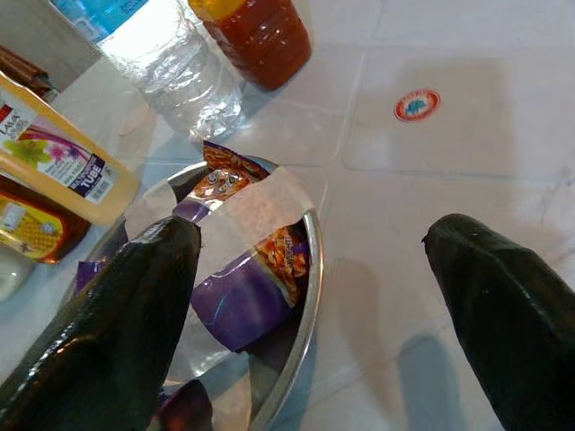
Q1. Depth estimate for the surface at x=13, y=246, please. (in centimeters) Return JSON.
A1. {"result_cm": 28.5}

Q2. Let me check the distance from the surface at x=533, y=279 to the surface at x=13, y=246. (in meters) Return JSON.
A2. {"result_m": 0.344}

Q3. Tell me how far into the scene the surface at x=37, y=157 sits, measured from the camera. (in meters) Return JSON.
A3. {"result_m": 0.239}

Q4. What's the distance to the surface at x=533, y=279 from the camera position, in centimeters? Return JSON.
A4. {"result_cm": 6.4}

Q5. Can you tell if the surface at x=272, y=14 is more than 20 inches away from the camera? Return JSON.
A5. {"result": false}

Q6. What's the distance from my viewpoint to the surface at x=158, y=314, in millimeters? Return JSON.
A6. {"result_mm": 71}

